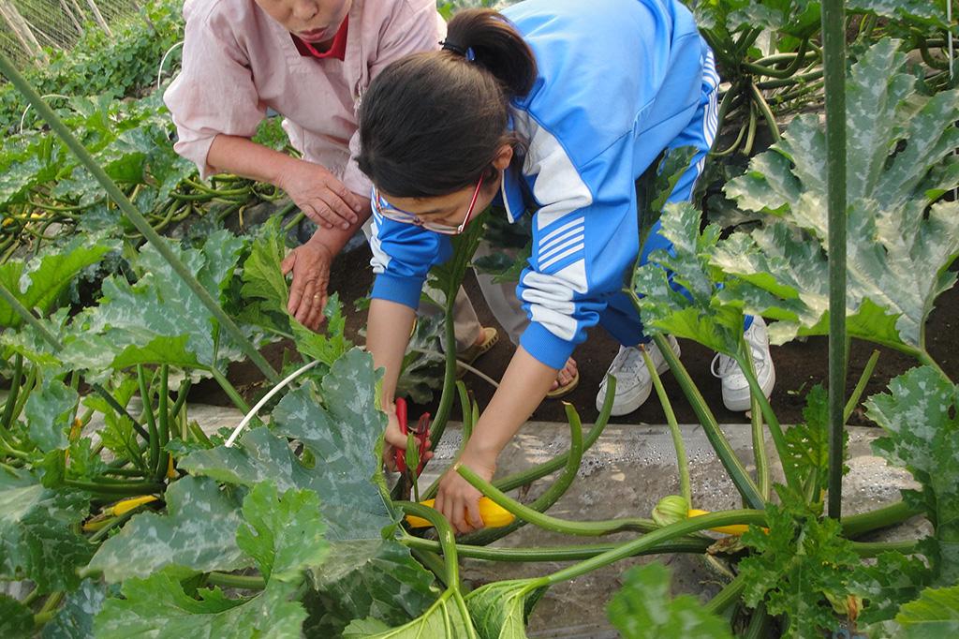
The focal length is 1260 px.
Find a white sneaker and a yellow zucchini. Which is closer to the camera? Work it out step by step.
White sneaker: pixel (735, 375), depth ~ 251.4 cm
Yellow zucchini: pixel (485, 512), depth ~ 199.6 cm
Depths: 199.6 < 251.4
Answer: yellow zucchini
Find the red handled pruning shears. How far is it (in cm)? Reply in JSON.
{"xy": [416, 433], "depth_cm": 224.5}
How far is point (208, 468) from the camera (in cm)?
176.8
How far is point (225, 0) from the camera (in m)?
2.266
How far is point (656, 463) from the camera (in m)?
2.284
